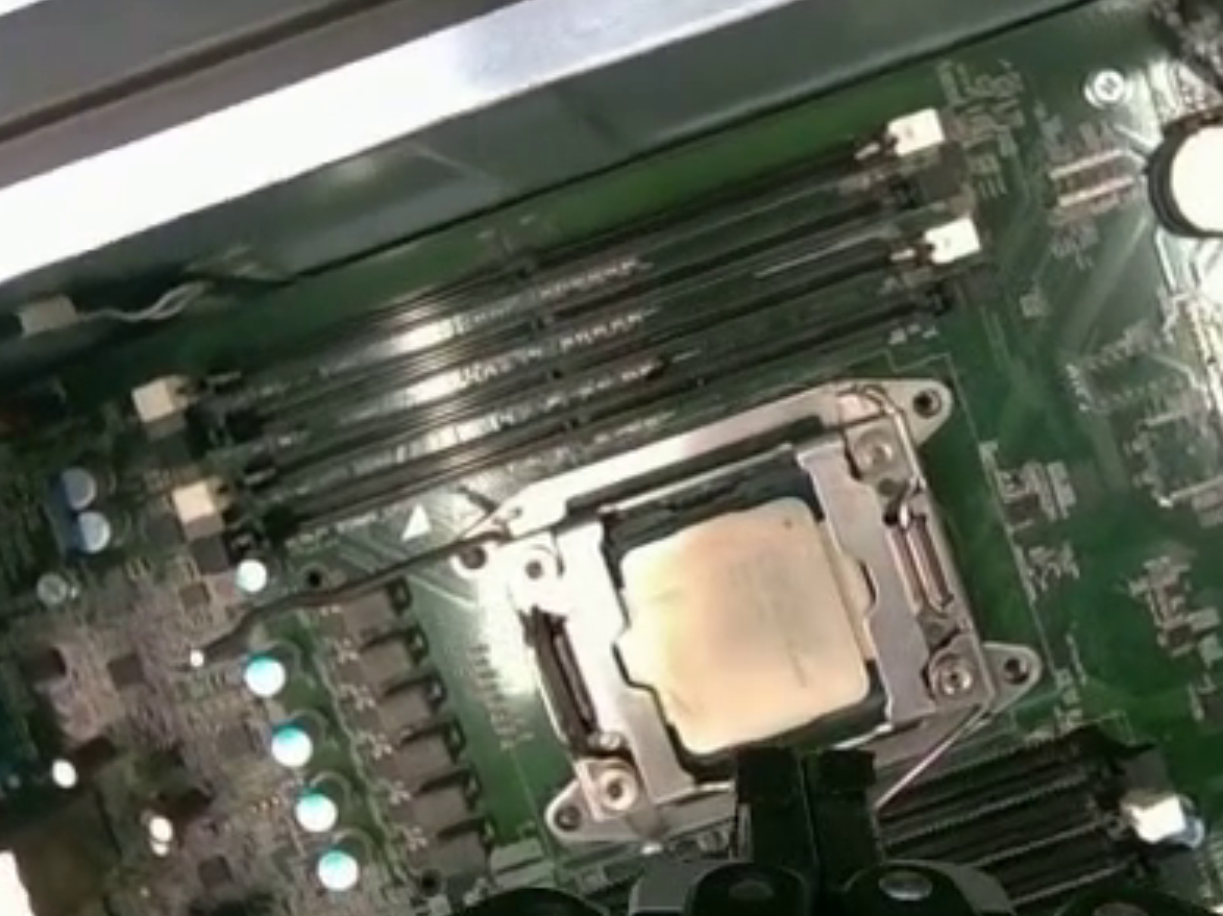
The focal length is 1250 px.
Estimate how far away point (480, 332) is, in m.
0.242
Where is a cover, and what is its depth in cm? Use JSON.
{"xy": [792, 470], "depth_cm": 24.0}
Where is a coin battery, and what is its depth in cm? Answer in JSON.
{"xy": [1215, 173], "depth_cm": 23.5}
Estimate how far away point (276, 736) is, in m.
0.240
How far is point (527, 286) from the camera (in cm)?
24.2
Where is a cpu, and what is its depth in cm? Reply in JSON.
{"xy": [749, 629], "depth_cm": 23.8}
